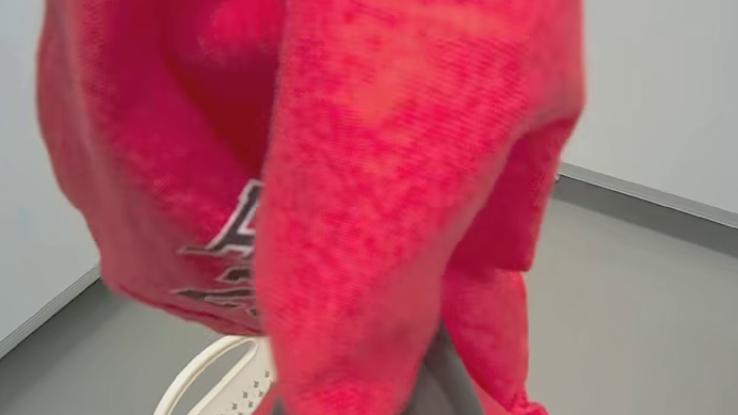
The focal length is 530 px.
dist point (39, 332) to the basket at (177, 413)	34.6 cm
distance camera to the basket at (177, 413)	40.5 cm
line length point (59, 298) to point (38, 413)	12.8 cm
farther one between point (217, 357) and point (59, 298)	point (59, 298)
viewer distance to point (662, 160)	59.4 cm
